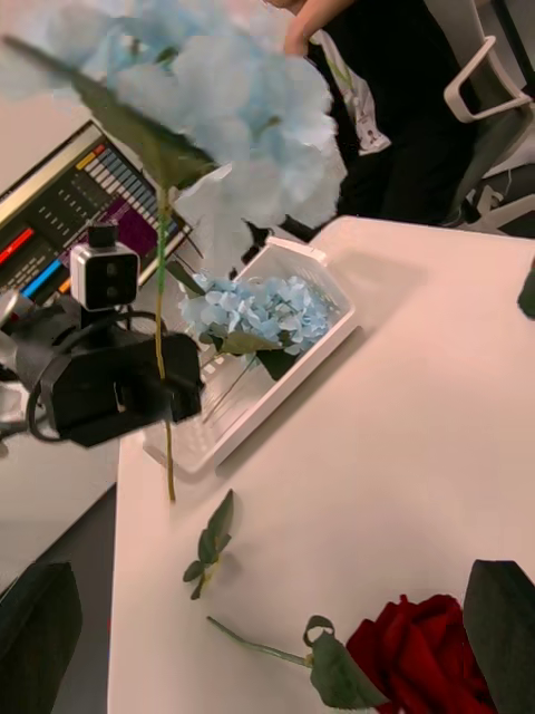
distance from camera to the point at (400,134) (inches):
51.1
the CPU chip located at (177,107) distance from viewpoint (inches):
CPU chip not found.
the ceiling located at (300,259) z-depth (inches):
Ceiling not found.
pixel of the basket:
(285,388)
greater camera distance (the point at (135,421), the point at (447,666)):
point at (135,421)
